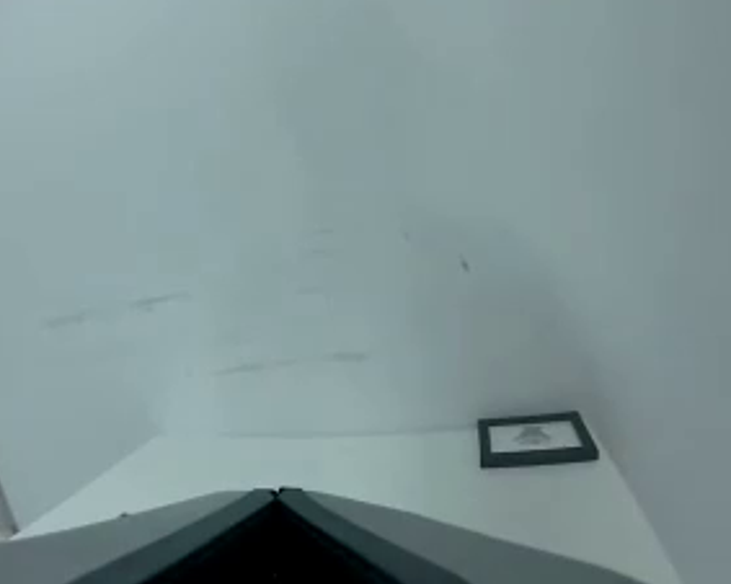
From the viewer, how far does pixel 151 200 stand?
0.644m

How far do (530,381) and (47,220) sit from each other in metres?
1.019

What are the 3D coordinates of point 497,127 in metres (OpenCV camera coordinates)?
(0.190, -0.229, 0.533)

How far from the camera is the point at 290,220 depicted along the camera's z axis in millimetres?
605

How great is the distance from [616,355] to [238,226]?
24.34 inches

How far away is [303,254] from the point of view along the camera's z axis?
0.609 metres

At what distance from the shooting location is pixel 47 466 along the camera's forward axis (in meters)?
0.835

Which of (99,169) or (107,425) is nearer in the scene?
(99,169)

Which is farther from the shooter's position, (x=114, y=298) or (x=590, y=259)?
(x=114, y=298)

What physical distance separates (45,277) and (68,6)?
0.651 m

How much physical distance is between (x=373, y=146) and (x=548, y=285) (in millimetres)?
322

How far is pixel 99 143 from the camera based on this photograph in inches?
25.50

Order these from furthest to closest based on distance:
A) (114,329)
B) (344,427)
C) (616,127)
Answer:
(114,329), (344,427), (616,127)

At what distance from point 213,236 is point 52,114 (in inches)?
20.79

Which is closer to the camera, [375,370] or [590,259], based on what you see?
[590,259]

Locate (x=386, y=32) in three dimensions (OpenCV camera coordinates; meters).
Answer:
(0.043, -0.388, 0.535)

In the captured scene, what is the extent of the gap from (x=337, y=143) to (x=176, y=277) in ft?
1.216

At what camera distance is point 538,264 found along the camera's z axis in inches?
21.71

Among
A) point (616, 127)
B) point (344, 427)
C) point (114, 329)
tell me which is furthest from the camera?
point (114, 329)

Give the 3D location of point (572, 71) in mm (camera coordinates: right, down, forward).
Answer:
(300, -307, 500)

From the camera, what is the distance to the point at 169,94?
1.990 feet

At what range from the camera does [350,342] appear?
61.7 centimetres

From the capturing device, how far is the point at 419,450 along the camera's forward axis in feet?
1.839
